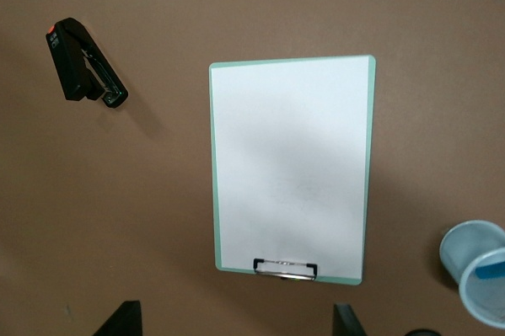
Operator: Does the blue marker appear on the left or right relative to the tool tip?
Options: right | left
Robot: right
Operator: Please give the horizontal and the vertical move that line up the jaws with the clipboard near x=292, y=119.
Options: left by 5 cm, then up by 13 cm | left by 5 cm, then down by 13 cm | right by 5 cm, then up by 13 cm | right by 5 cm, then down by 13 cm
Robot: right by 5 cm, then up by 13 cm
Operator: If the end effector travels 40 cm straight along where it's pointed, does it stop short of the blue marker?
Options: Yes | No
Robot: No
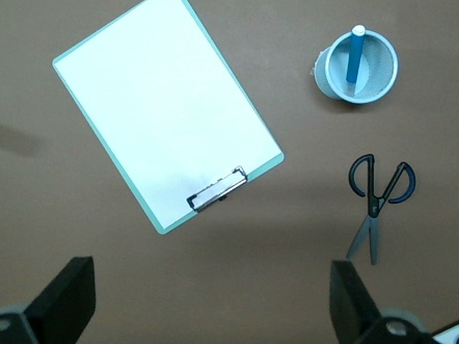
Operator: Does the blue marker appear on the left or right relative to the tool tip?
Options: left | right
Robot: right
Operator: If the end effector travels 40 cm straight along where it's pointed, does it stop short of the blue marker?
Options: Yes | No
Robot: No
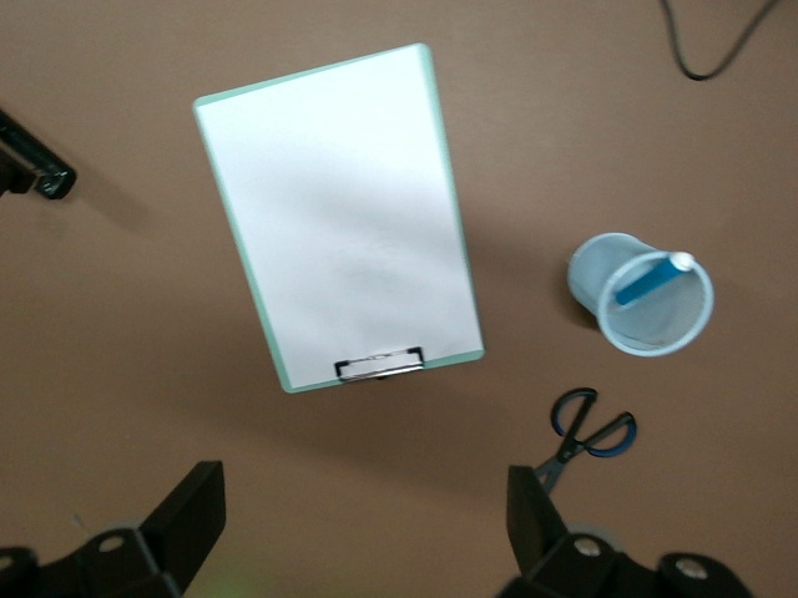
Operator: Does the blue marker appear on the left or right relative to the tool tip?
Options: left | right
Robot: right
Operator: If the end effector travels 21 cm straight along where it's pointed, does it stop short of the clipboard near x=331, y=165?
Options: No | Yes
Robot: Yes
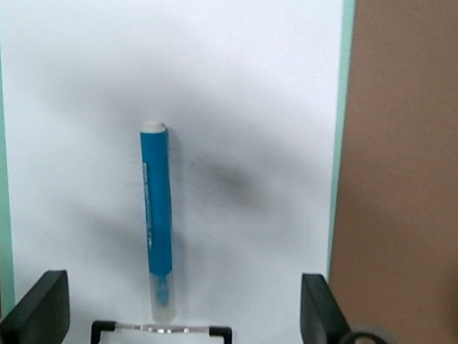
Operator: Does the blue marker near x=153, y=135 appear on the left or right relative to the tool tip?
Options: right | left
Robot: left
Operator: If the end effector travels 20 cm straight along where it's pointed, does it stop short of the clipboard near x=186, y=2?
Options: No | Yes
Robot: No
